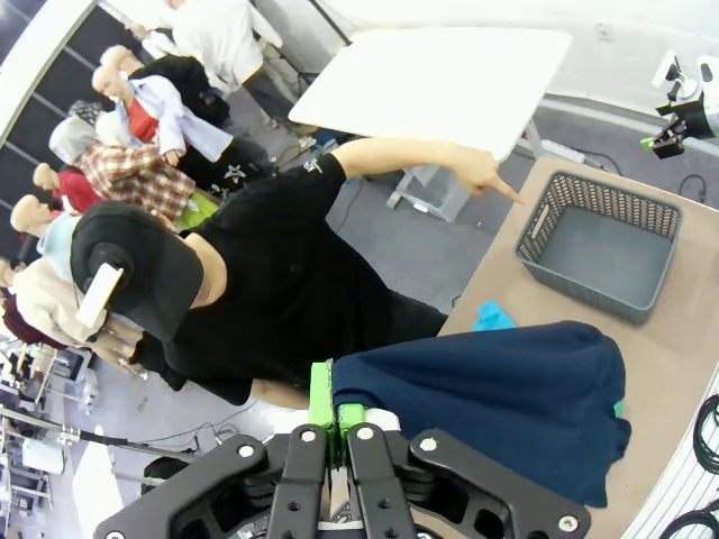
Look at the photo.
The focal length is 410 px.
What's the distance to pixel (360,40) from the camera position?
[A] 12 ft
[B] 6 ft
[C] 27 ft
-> B
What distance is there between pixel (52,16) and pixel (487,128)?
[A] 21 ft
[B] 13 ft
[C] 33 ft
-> A
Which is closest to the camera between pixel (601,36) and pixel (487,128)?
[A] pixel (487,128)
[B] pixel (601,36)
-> A
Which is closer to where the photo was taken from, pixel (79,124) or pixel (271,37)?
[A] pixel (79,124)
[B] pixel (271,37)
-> A
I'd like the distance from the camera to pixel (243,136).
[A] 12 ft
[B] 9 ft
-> B
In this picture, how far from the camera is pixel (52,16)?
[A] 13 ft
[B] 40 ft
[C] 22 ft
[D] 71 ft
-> A
